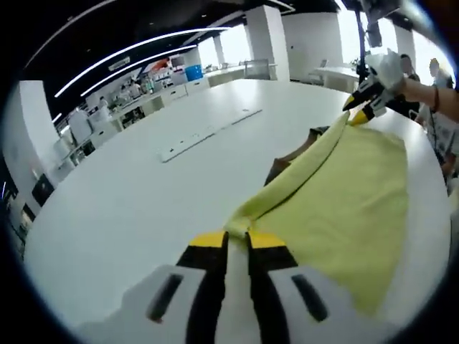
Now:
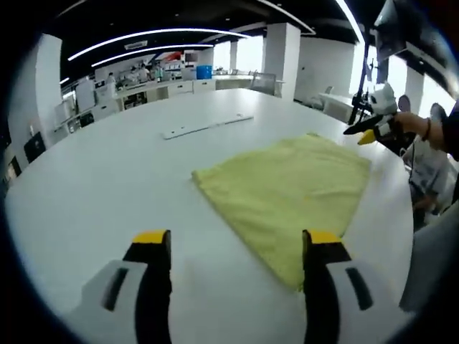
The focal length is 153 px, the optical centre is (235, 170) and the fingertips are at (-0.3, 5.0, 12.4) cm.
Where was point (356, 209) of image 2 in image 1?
[407, 208]
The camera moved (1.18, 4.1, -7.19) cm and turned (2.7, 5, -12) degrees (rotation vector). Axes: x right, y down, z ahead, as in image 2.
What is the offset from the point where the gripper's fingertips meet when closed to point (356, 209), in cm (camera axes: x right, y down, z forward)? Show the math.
In image 1: (407, 208)
Lens distortion: too large to triangulate
Estimated depth: about 18.8 cm
Right of the camera: about 20.0 cm
Down from the camera: about 6.5 cm
From the fingertips = (right, down, depth) - fingertips = (20.0, 6.5, 18.8) - (-0.3, 5.0, 12.4) = (20.3, 1.5, 6.4) cm
Is that point where the fingertips would close? no
